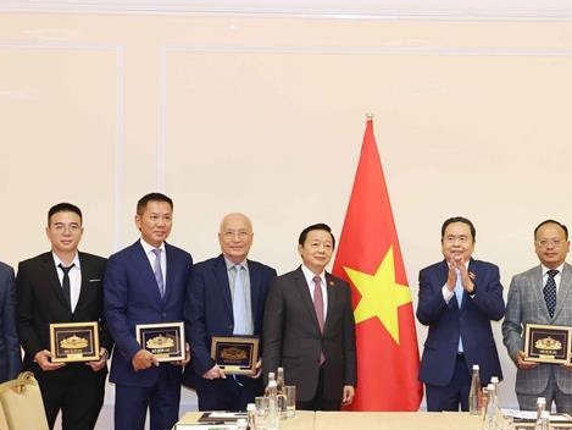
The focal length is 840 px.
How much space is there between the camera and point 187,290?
16.1 ft

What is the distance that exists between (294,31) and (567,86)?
1978mm

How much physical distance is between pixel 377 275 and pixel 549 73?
6.56ft

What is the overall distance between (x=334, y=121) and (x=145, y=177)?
1.38 metres

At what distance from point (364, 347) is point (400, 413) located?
1.08 meters

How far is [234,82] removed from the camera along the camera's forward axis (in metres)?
5.99

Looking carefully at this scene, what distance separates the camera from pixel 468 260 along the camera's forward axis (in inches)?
197

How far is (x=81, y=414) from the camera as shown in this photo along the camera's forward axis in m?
4.78

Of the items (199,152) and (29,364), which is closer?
(29,364)

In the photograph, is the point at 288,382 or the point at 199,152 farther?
the point at 199,152

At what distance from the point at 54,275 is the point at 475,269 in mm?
2418

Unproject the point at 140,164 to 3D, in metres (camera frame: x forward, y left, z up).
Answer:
(5.94, 1.01, 0.35)

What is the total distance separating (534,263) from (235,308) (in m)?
2.25

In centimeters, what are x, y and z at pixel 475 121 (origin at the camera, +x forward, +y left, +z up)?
(597, -134, 66)

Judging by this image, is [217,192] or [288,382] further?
[217,192]

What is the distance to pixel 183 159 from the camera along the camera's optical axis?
19.5 ft

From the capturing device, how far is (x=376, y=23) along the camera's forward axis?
6024 mm

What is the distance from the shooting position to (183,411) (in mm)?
5857

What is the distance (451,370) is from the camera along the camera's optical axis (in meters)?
4.80

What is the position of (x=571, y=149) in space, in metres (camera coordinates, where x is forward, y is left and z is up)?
(5.92, -2.02, 0.46)

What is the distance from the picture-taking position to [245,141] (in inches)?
235
